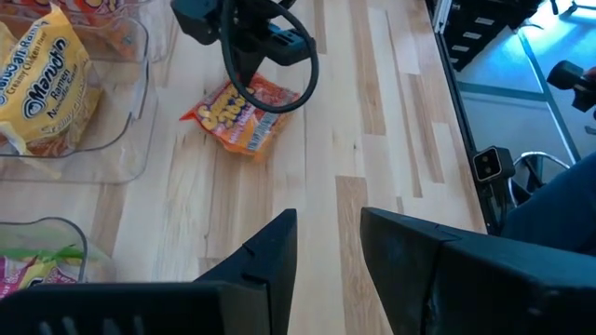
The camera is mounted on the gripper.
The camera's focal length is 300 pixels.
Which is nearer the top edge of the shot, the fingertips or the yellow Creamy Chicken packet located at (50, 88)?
The yellow Creamy Chicken packet located at (50, 88) is nearer the top of the shot than the fingertips.
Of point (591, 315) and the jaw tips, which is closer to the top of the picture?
The jaw tips are nearer the top of the picture than point (591, 315).
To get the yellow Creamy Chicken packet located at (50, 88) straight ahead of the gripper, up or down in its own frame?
Move up.
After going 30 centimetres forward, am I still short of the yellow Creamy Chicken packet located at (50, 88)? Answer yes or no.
no
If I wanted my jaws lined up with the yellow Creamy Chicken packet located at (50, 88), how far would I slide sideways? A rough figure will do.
25 centimetres left, more or less.
